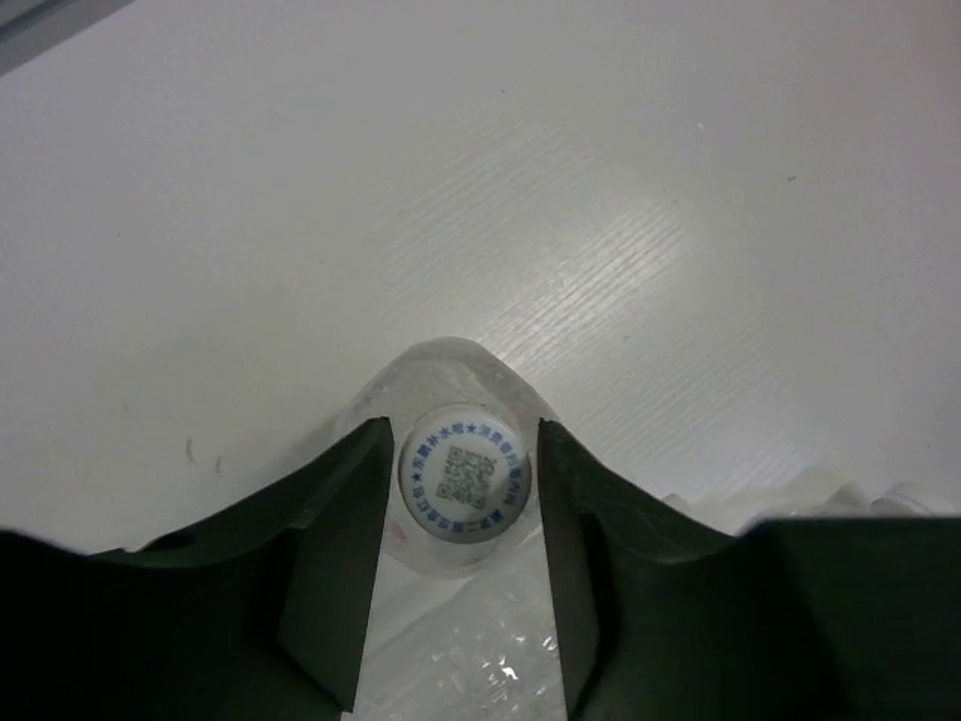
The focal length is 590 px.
Q1. the white cap @ 466,464, width
A1. Somewhere near 28 millimetres.

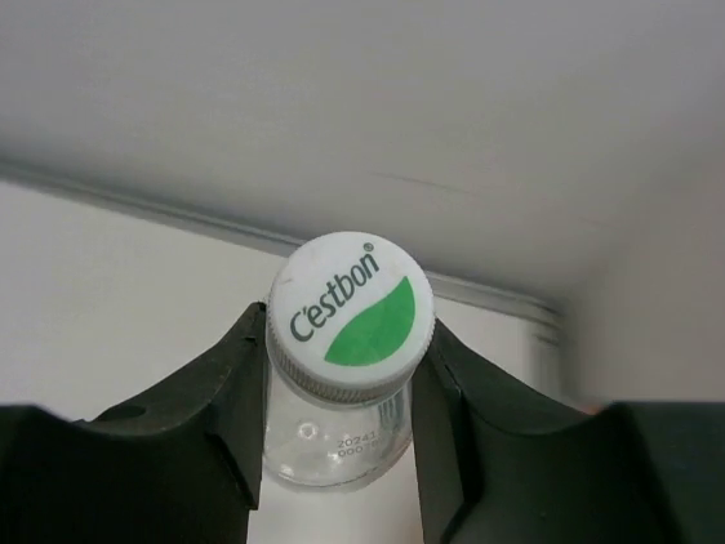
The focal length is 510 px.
Q2. the white-and-green cap, width
A2. Somewhere near 34 millimetres.

